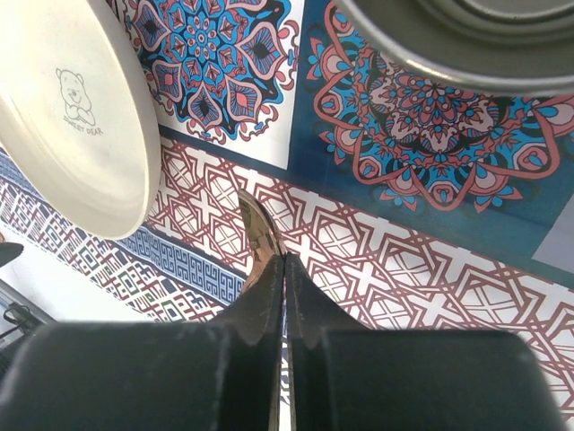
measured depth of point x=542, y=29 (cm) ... 10.9
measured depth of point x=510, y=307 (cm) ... 15.6
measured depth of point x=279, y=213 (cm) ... 20.1
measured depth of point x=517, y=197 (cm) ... 13.6
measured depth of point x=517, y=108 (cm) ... 12.2
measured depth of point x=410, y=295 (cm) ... 18.3
